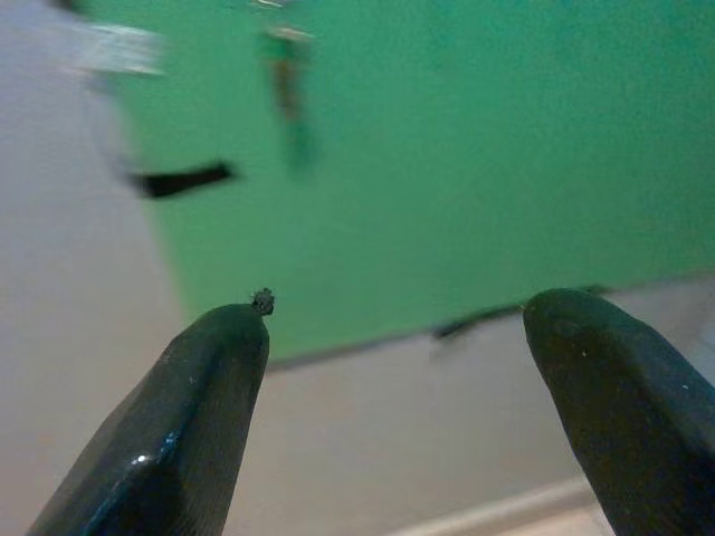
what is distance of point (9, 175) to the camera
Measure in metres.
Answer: 0.290m
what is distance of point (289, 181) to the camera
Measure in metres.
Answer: 0.330m
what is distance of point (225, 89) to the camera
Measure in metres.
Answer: 0.283m
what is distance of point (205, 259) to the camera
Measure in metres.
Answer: 0.353m
